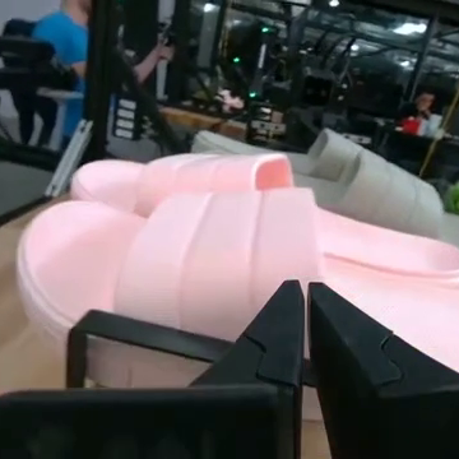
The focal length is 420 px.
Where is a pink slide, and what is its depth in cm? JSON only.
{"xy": [417, 259], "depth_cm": 24.7}
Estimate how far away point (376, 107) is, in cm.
465.1
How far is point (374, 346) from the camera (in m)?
0.07
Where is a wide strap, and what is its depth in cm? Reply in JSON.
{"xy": [223, 244], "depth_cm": 14.8}
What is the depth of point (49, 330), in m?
0.14
